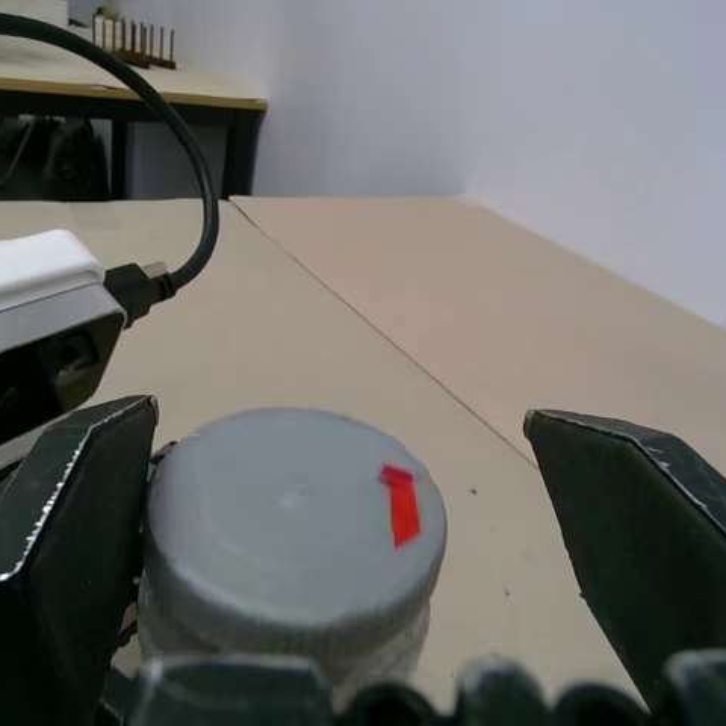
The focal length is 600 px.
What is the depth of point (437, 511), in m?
0.092
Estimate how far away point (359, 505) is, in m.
0.088
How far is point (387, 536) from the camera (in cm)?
8.6
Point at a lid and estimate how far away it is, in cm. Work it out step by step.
Position in the image: (292, 515)
Opposite edges: (149, 522), (444, 541)
Apparent span = √((444 − 149)² + (541 − 522)²) = 296 px
Actual span ≈ 4.3 cm
Depth = focal length × actual span / apparent span = 600 × 4.3 / 296 = 8.7 cm
